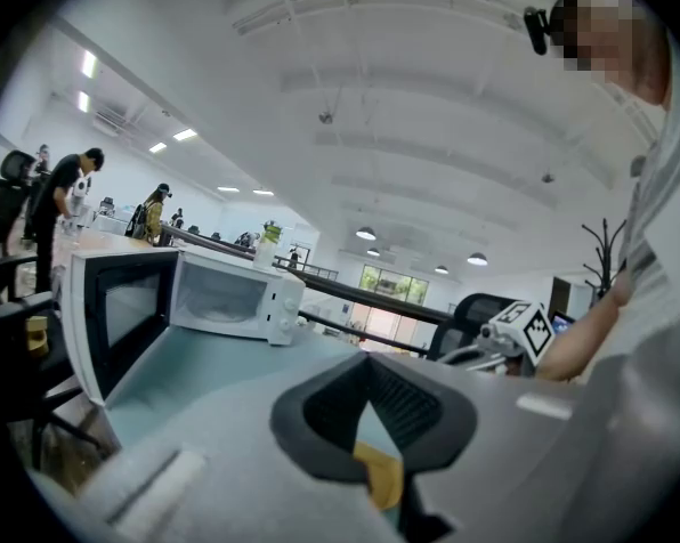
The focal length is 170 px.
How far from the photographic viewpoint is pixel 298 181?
3.758 metres

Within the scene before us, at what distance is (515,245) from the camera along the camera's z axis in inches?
151.41

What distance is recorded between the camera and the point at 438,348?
69.2cm

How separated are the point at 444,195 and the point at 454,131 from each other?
1864 millimetres

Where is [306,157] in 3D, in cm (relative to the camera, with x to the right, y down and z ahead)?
(-82.6, -259.1, 352.2)

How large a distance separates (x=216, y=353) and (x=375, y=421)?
485 millimetres

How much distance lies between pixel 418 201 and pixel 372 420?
4.862 metres

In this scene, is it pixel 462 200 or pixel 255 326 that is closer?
pixel 255 326

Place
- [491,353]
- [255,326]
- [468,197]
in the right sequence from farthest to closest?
[468,197] > [255,326] > [491,353]

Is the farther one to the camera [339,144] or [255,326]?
[339,144]

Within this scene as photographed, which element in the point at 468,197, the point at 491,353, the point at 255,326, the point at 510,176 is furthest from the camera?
the point at 468,197

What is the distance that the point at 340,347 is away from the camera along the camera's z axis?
0.769 metres

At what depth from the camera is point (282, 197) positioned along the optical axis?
3657 mm

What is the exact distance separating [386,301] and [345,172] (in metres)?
4.290

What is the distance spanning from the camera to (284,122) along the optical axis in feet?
8.253

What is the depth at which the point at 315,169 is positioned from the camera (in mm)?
3985

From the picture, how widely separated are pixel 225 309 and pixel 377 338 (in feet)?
2.463

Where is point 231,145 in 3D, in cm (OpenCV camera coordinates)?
(-165.9, -182.7, 201.7)

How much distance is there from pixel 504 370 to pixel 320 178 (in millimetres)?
5014

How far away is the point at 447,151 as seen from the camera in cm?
252.2

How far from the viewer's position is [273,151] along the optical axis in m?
2.719

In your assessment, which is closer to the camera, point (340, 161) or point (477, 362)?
point (477, 362)

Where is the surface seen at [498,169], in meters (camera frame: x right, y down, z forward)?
(3.088, -2.062, 2.264)
